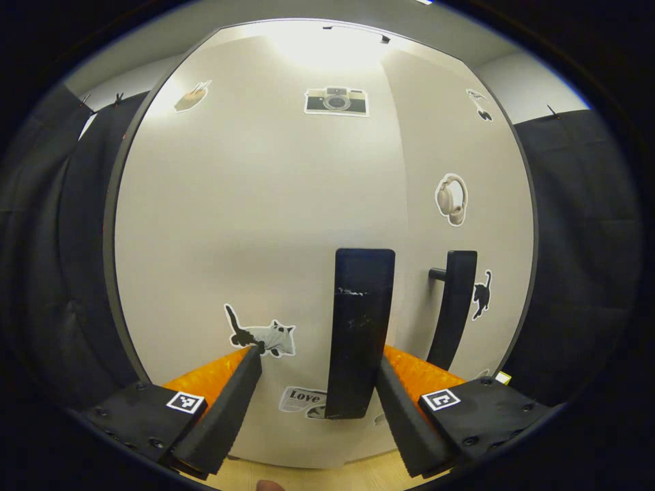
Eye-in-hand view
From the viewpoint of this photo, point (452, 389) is 64 millimeters away.
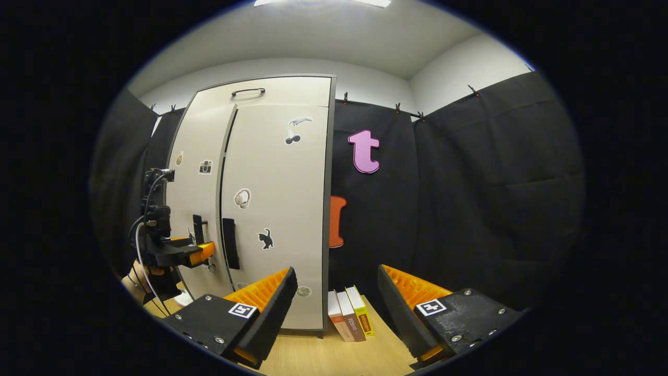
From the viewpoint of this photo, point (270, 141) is 384 millimeters away.
